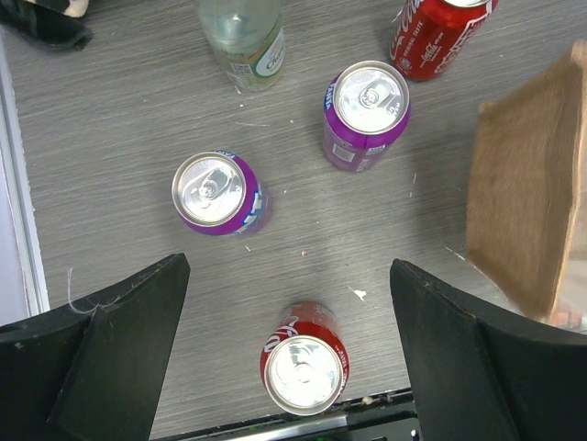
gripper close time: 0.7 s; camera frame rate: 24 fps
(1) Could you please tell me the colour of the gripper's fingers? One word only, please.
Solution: Black
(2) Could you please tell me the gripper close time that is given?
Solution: The gripper close time is given as 0.7 s.
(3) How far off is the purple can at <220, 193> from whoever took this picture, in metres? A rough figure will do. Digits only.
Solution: 0.26
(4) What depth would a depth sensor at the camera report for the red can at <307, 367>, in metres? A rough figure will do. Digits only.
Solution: 0.24
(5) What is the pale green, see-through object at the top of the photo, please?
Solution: A bottle
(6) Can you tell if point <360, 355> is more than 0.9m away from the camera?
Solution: no
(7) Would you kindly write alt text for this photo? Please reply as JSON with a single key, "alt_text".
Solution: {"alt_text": "View from above of drink cans, a bottle and a brown cardboard object on a grey wood-look floor, with two dark gripper fingers at the bottom."}
